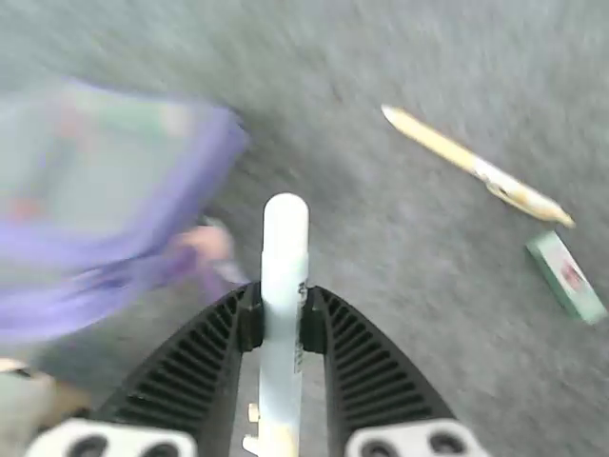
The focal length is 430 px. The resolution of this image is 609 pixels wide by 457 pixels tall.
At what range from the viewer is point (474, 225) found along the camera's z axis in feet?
0.969

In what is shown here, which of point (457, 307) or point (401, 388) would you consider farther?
point (457, 307)

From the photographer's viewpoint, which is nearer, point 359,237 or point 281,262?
point 281,262

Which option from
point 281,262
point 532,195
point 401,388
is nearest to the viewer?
point 401,388

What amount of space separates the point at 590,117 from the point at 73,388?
401mm

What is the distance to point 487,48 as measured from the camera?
299mm

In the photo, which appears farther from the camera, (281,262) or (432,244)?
(432,244)

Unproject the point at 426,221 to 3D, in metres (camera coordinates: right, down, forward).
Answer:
(0.078, -0.005, 0.296)

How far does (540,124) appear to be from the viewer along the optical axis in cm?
29.8

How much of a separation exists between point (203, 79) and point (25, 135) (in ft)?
0.430

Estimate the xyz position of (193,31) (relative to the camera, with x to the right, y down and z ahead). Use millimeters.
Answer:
(-84, -138, 302)

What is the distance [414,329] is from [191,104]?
21.9cm

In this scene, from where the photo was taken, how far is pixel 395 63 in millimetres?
300

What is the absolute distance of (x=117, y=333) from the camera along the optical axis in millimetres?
295

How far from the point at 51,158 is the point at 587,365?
0.393 meters

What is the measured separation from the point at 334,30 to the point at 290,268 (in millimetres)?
238

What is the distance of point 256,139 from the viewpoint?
0.982 ft

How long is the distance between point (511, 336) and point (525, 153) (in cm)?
12.5

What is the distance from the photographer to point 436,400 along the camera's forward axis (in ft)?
0.281

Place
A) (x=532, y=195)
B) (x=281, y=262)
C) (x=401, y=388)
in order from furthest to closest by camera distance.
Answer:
(x=532, y=195) > (x=281, y=262) > (x=401, y=388)

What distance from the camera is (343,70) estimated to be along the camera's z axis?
30.0 centimetres

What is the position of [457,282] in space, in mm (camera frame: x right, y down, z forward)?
(98, 36, 294)

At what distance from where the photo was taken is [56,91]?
11.87 inches
